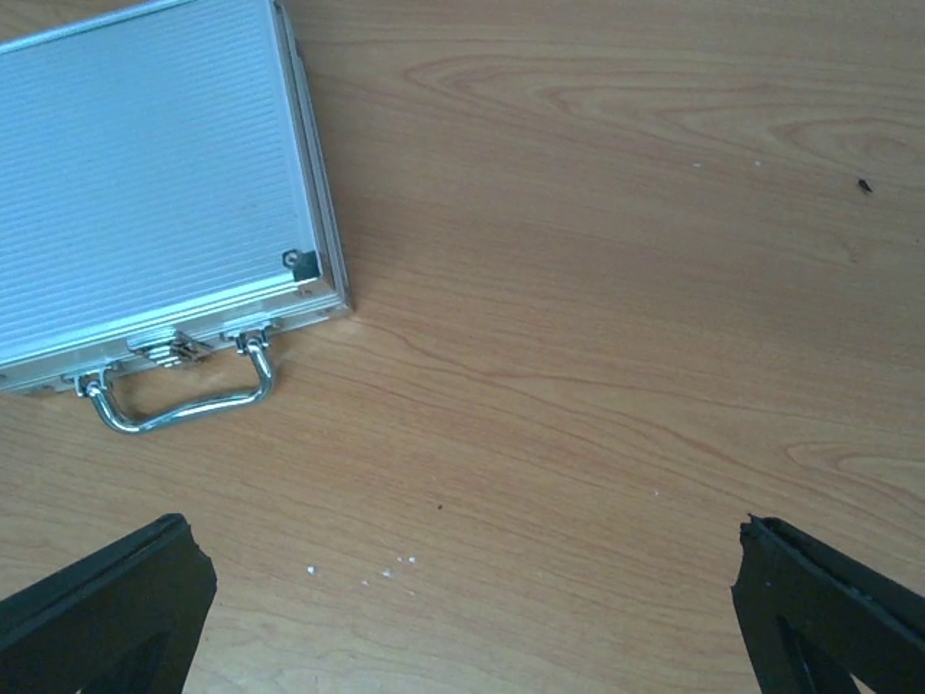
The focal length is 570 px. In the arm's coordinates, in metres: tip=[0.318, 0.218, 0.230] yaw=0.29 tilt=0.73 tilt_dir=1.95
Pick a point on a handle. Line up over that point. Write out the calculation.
Handle: pixel (252, 343)
Going straight down, the gripper lands at: (503, 518)
Error right in the picture ≈ -0.138 m
Error up in the picture ≈ 0.091 m
Picture right, in the arm's axes = (cos(yaw), sin(yaw)) = (cos(0.29), sin(0.29)) = (0.958, 0.286)
Picture up, in the arm's axes = (-sin(yaw), cos(yaw)) = (-0.286, 0.958)
Move = error right × picture right + error up × picture up = -0.138 × (0.958, 0.286) + 0.091 × (-0.286, 0.958) = (-0.158, 0.048) m
Target = tip + move = (0.318, 0.218) + (-0.158, 0.048) = (0.160, 0.266) m
Length of the move = √((-0.158)² + 0.048²) = 0.165 m
Lined up before the move (within 0.02 m)? 0.165 ≥ 0.02, so no
